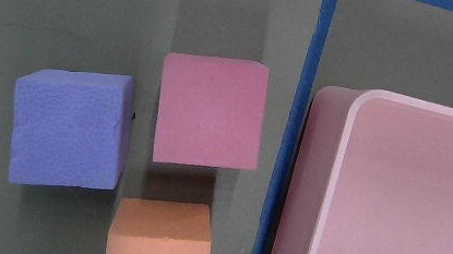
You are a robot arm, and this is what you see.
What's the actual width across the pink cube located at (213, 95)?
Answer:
58 millimetres.
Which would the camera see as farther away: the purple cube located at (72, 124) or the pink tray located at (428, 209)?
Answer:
The pink tray.
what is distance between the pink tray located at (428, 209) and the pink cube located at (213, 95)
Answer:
185 millimetres.
